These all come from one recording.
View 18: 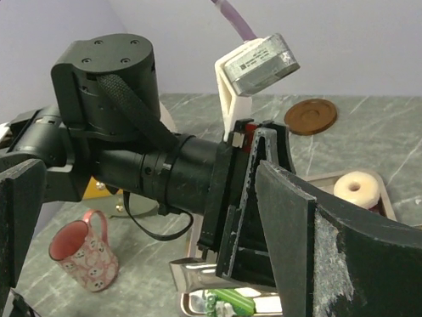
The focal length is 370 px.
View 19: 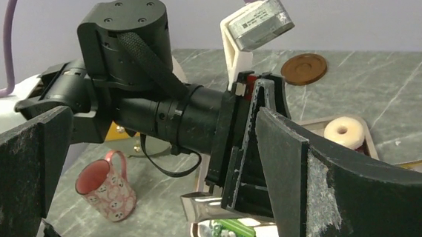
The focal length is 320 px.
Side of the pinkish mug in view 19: left.
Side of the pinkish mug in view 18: left.
